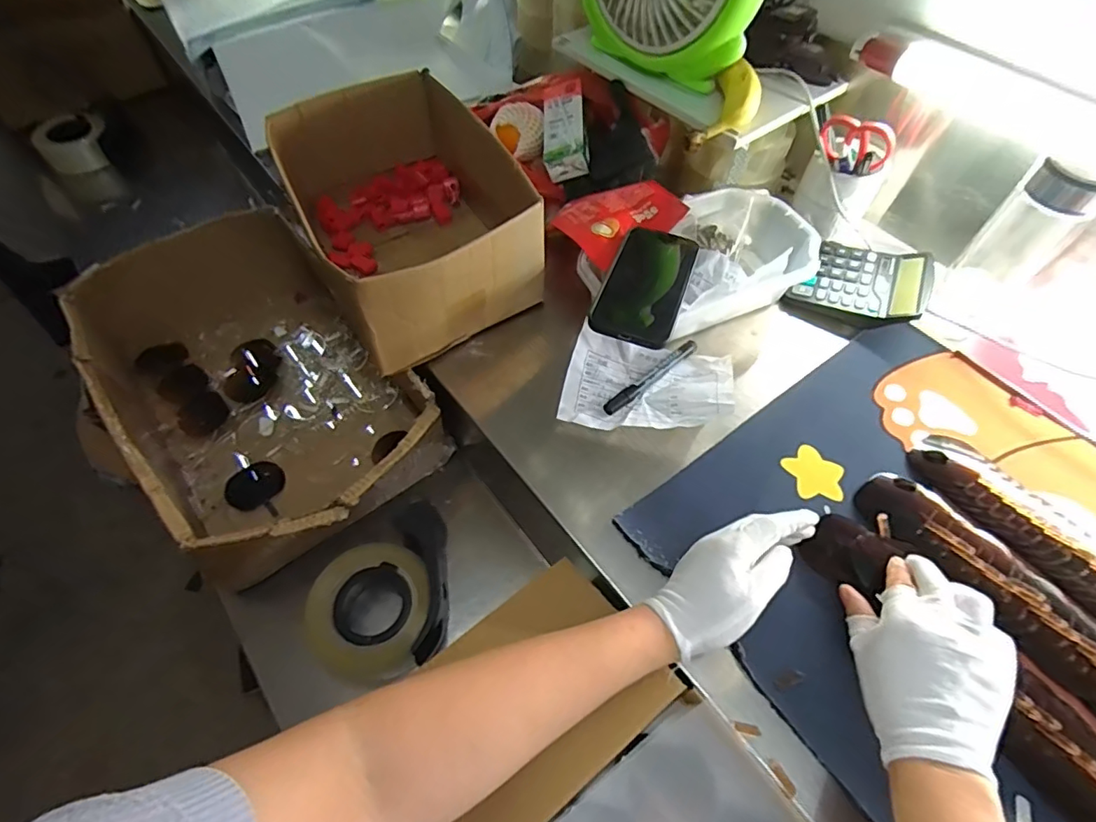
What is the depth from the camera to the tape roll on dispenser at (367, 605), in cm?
55.8
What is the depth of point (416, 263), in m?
0.546
